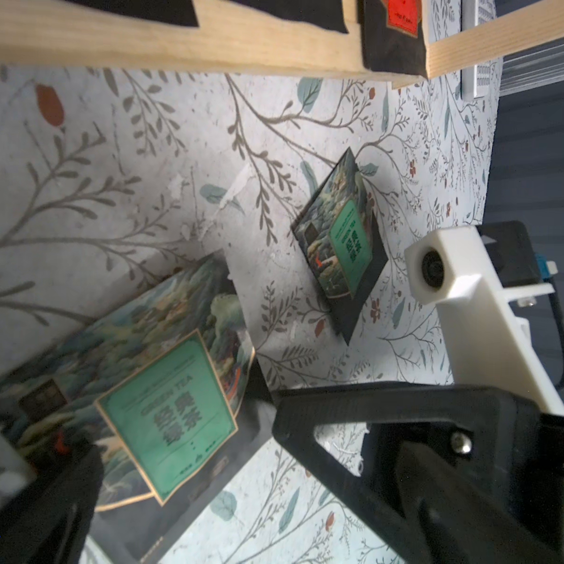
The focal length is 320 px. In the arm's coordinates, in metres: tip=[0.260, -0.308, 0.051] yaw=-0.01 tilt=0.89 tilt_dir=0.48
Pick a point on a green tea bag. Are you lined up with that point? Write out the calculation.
Green tea bag: at (160, 414)
Going straight down, the gripper lands at: (186, 423)
Gap right in the image ≈ -0.011 m
Gap up in the image ≈ 0.007 m
Image right, in the arm's axes = (cos(yaw), sin(yaw)) = (cos(-0.01), sin(-0.01)) = (1.000, -0.010)
Image up, in the arm's axes = (-sin(yaw), cos(yaw)) = (0.010, 1.000)
Move = gap right * image right + gap up * image up = -0.011 * (1.000, -0.010) + 0.007 * (0.010, 1.000) = (-0.011, 0.007) m
Goal = tip + move = (0.260, -0.308) + (-0.011, 0.007) = (0.249, -0.301) m
Length of the move = sqrt((-0.011)^2 + 0.007^2) = 0.013 m
Lined up (within 0.02 m)? 0.013 < 0.02, so yes
